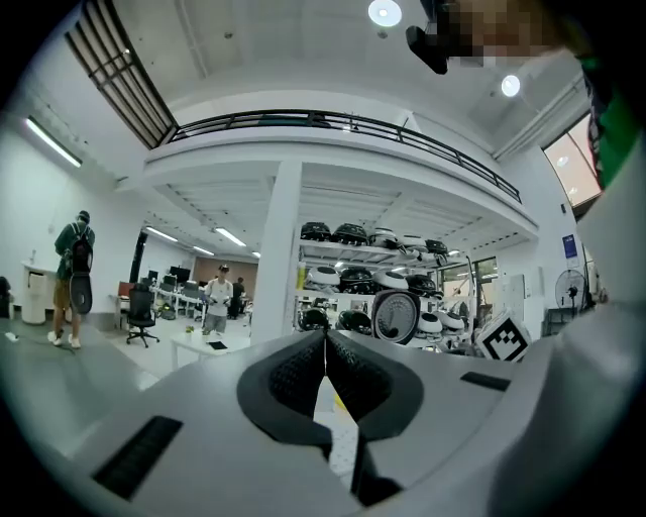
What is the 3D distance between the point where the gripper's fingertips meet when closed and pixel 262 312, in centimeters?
110.0

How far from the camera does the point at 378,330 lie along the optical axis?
24.03 inches

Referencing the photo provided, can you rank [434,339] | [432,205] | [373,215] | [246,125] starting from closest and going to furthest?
[434,339] → [246,125] → [432,205] → [373,215]

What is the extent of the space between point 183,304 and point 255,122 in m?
5.918

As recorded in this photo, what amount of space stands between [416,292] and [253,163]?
2.103 metres

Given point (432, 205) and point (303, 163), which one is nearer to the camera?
point (303, 163)

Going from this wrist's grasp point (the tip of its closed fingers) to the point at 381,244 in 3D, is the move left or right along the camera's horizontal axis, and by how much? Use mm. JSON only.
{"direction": "right", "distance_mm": 535}

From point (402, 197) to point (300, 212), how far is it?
182.1 centimetres

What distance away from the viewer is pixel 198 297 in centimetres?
384.2

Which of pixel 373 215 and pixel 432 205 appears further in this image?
pixel 373 215

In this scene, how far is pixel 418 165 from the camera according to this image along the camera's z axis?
1.452 meters

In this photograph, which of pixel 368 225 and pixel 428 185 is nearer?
pixel 428 185

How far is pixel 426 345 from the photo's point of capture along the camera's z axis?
114.7 cm

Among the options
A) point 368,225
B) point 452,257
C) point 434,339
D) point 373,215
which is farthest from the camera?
point 368,225

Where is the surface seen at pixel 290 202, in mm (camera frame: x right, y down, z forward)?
(-271, -464, 1238)

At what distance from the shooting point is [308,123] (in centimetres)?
176.1

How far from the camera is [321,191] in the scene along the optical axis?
2195mm

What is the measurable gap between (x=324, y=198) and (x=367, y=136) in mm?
1162

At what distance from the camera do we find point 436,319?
130.4 centimetres

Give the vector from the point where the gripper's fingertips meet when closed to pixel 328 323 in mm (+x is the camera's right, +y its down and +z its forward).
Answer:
(54, 590, 1287)

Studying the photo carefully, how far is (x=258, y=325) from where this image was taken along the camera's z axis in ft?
3.371

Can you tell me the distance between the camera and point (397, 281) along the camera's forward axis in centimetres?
129.4

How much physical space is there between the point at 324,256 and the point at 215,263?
18.683ft

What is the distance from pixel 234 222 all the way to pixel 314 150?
2.914 metres

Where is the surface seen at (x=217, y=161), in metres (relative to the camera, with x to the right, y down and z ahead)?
(-1.142, -1.051, 1.310)

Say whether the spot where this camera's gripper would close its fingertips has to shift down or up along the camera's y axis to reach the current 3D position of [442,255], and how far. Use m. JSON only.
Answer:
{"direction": "up", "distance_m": 0.064}

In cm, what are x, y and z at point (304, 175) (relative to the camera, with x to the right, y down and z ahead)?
(-19.3, -89.1, 153.3)
